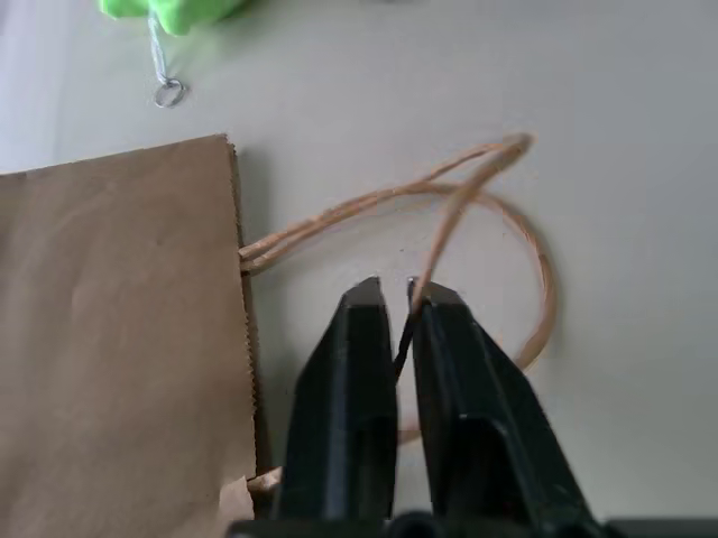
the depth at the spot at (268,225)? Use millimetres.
approximately 154 millimetres
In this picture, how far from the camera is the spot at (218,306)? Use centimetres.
approximately 13.9 centimetres
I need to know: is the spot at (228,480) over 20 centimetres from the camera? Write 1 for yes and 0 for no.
0
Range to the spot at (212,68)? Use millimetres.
approximately 201 millimetres
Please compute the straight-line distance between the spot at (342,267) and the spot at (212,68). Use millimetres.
approximately 124 millimetres
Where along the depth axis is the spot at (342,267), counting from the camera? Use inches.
approximately 5.7 inches
